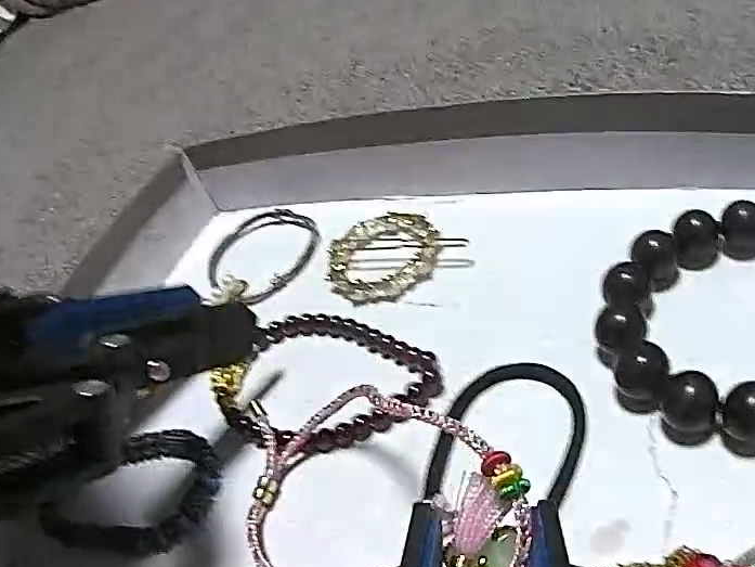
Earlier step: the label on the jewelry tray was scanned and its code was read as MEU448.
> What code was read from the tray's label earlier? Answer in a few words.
MEU448
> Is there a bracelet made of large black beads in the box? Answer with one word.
Yes
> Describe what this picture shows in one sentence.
A robot gripper reaches over a shallow white box holding bracelets, hair ties and a round gold hair clip, with a grey textured surface around it.
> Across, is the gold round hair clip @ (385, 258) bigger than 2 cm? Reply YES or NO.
YES
